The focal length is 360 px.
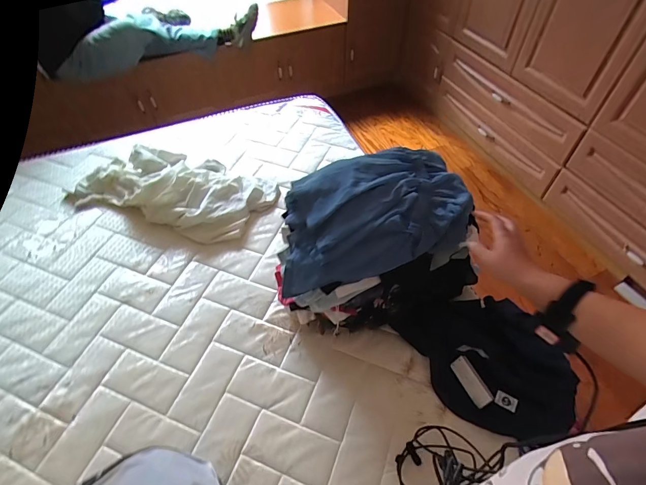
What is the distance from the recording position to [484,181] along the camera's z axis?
6.635 feet

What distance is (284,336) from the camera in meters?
1.013

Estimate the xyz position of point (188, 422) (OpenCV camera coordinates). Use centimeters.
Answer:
(-32.6, 43.5, 87.8)

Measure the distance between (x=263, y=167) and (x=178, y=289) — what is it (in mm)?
627

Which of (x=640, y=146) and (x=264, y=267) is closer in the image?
(x=264, y=267)

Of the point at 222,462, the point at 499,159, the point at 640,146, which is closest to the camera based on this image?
the point at 222,462

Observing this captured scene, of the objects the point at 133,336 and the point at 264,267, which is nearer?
the point at 133,336

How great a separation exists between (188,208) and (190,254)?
15.6cm

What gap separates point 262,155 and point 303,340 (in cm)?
81.9

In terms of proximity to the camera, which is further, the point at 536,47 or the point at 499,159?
the point at 499,159

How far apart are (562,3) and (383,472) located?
1.563 m

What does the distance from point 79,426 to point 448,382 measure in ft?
2.897

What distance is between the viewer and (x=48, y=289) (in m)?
1.096

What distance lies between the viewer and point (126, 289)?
3.625 feet

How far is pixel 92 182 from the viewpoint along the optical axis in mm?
1312

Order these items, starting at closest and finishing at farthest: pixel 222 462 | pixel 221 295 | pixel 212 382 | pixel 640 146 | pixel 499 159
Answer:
pixel 222 462
pixel 212 382
pixel 221 295
pixel 640 146
pixel 499 159

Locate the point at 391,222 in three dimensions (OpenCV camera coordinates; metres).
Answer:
(0.142, -0.042, 0.754)

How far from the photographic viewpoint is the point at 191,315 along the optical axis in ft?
3.455

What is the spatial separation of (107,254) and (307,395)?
78.7 centimetres

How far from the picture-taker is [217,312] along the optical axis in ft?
3.474

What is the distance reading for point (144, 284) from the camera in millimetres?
1116

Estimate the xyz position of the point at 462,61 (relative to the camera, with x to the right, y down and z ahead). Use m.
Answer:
(0.769, -0.996, 2.007)

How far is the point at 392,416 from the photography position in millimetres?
881
